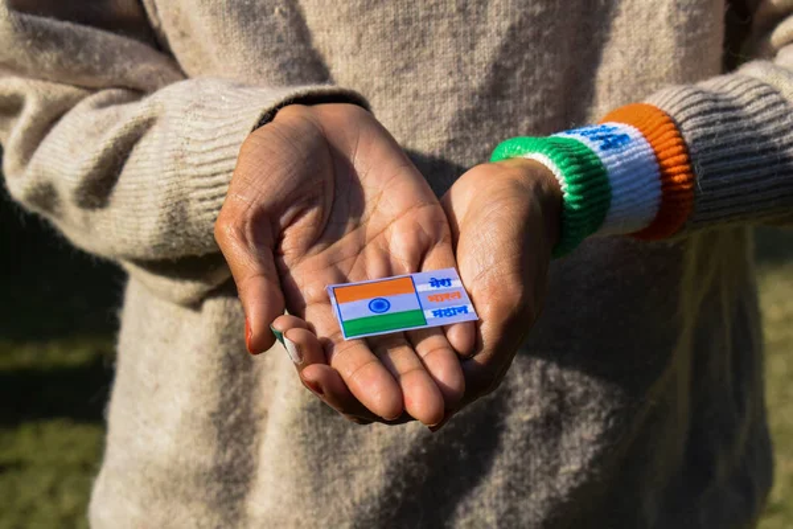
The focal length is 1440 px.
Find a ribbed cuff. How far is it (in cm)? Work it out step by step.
Pixel: (616, 175)
Edges: (492, 159), (693, 185)
Span in the image = √((693 − 492)² + (185 − 159)²) = 203 px
True span ≈ 8.8 cm
Distance = focal length × true span / span in the image = 1440 × 8.8 / 203 = 62.4 cm
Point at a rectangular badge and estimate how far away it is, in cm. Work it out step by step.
Pixel: (401, 303)
Edges: (333, 310), (468, 298)
Span in the image = √((468 − 333)² + (310 − 298)²) = 136 px
True span ≈ 5.6 cm
Distance = focal length × true span / span in the image = 1440 × 5.6 / 136 = 59.3 cm
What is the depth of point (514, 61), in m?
0.672
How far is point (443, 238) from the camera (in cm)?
62.5
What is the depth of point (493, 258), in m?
0.591
